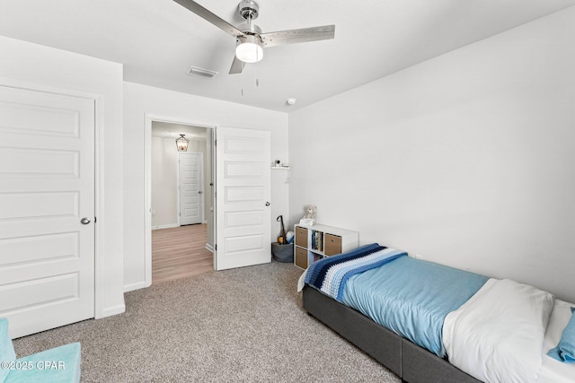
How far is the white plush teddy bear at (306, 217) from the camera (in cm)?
404.7
